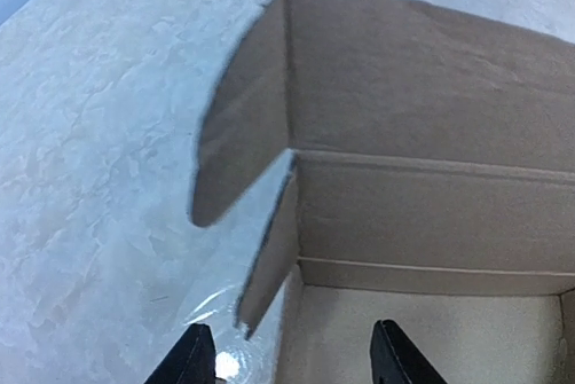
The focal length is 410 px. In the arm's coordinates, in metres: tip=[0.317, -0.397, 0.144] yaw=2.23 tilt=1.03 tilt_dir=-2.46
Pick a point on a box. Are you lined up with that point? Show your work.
Box: at (464, 198)
Going straight down, the gripper lands at: (302, 357)
Gap right in the picture ≈ 0.062 m
Gap up in the picture ≈ 0.046 m
Picture right, in the arm's axes = (cos(yaw), sin(yaw)) = (cos(2.23), sin(2.23)) = (-0.612, 0.790)
Picture up, in the arm's axes = (-sin(yaw), cos(yaw)) = (-0.790, -0.612)
Move = gap right · picture right + gap up · picture up = 0.062 · (-0.612, 0.790) + 0.046 · (-0.790, -0.612) = (-0.074, 0.021) m
Goal = tip + move = (0.317, -0.397) + (-0.074, 0.021) = (0.243, -0.376) m
Distance to move = √((-0.074)² + 0.021²) = 0.077 m
Lined up (within 0.02 m)? 0.077 ≥ 0.02, so no
